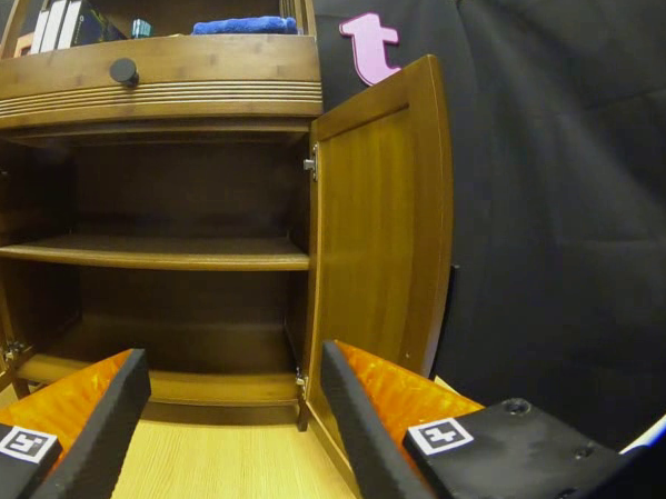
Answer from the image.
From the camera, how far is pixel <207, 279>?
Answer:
87.6 cm.
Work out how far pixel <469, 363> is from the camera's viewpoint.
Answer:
That's 112.4 cm.
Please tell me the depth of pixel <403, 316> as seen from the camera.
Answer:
Its depth is about 30.1 cm.
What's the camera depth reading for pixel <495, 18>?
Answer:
I'd estimate 94.2 cm.
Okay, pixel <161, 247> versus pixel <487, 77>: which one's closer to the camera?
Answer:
pixel <161, 247>
